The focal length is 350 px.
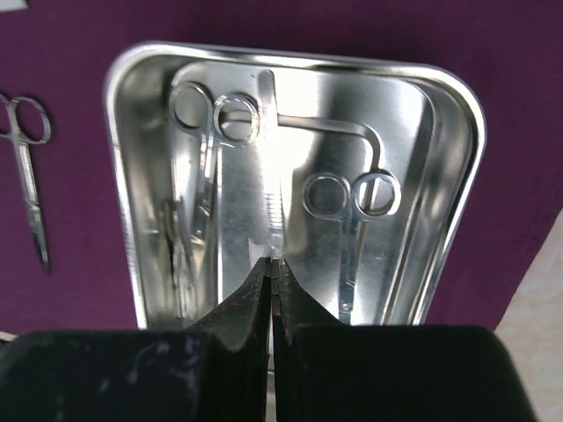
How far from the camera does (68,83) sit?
0.645 ft

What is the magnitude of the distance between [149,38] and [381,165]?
5.48 inches

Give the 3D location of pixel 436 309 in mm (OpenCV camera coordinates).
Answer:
(99, 60, 217)

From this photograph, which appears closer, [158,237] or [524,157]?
[524,157]

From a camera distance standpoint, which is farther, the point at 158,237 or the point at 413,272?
the point at 158,237

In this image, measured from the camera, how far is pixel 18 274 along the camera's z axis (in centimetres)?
27.5

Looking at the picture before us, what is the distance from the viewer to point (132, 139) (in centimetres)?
16.9

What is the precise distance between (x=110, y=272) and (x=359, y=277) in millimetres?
181

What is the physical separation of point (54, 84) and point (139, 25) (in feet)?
0.22

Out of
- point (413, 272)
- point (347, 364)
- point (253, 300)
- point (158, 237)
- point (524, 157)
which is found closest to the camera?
point (347, 364)

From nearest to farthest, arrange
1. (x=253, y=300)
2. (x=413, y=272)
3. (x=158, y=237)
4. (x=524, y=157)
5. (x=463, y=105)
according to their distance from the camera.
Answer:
(x=253, y=300) < (x=463, y=105) < (x=524, y=157) < (x=413, y=272) < (x=158, y=237)

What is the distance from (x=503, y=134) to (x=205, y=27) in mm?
156

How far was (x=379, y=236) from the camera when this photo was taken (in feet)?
0.67

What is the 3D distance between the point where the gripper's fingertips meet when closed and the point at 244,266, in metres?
0.09

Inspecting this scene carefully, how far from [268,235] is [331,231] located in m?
0.04

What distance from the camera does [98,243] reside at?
0.24 m

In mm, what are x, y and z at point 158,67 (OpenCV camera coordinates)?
(-60, -72, 168)

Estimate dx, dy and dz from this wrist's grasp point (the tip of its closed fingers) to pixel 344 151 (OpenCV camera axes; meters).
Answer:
(0.037, -0.054, 0.036)

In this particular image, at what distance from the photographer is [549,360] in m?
0.23

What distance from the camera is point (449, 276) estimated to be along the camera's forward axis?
20.5 centimetres

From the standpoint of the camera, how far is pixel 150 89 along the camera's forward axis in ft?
0.57

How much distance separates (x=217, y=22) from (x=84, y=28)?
2.93 inches

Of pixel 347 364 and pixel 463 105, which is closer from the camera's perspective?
pixel 347 364

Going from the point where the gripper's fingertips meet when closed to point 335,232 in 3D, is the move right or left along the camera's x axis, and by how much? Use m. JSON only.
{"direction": "right", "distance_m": 0.036}

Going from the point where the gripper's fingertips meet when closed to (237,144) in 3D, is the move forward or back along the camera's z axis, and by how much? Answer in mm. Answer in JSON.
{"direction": "forward", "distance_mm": 44}

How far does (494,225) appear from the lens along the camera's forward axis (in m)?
0.19

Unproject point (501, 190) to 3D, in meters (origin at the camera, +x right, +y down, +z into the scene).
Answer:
(0.115, -0.012, 0.178)
